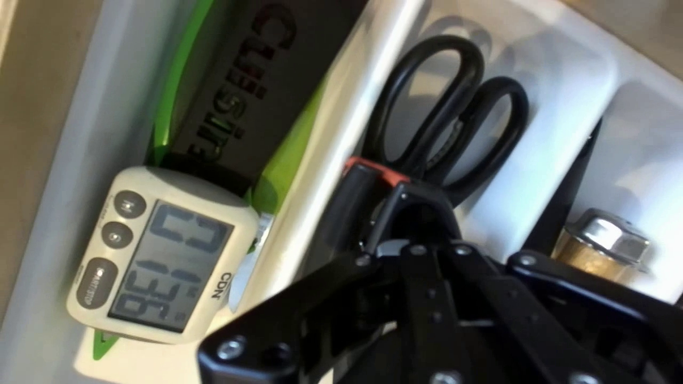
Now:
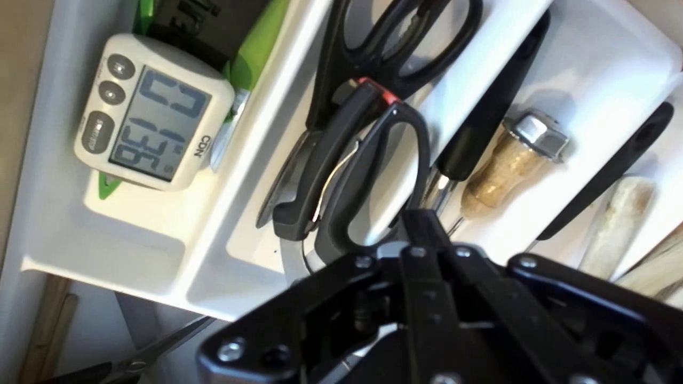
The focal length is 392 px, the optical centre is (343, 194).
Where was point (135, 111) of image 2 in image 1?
[144, 253]
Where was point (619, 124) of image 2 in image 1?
out of view
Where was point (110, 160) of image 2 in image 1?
[109, 314]
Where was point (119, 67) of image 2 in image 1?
[128, 204]
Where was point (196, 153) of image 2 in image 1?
[214, 295]
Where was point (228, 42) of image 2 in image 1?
[252, 165]
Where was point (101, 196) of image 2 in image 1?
[95, 356]
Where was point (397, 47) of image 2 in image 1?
[441, 155]
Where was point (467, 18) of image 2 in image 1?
[510, 119]
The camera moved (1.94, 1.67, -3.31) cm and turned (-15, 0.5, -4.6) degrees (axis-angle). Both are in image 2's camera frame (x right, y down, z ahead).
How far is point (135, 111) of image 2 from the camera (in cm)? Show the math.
Match in image 1: (144, 253)
Lens distortion: small
Corrected for the turn = (144, 253) rotated by (15, -0.5, 4.6) degrees = (140, 133)
Shift in y = 133 - 111 = 22 px
Pixels from centre = 133 - 194 = -61 px
Depth = (focal length * move down - pixels from centre * move ahead) / shift = (392 * 1.67 - (-61) * (-3.31)) / 22 = (654.64 - 201.91) / 22 = 452.73 / 22 = 20.6 cm
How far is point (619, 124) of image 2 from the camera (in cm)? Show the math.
Match in image 1: out of view, so can't triangulate
Estimated depth ~ 23.1 cm
